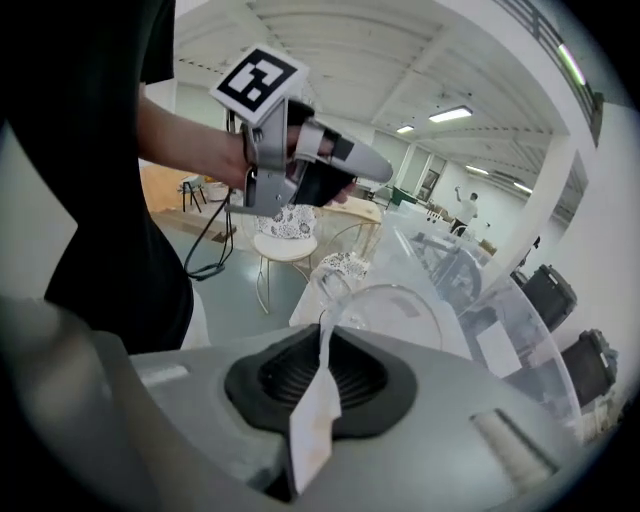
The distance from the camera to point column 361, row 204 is eighty-one inches.
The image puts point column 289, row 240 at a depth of thirty-nine inches.
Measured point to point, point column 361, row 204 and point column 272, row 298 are sixty-seven inches apart.
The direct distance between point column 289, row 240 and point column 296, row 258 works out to seven inches.
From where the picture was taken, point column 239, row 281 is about forty-seven inches away.
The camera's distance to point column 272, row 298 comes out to forty-five inches.
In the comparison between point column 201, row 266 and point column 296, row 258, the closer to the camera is point column 296, row 258.
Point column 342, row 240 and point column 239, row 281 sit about seventy-four inches from each other.
